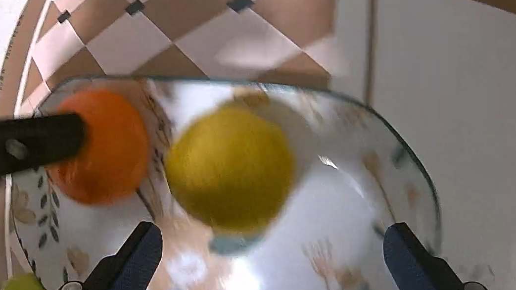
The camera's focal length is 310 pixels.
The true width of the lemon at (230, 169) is 5cm.
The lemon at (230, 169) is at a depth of 11cm.
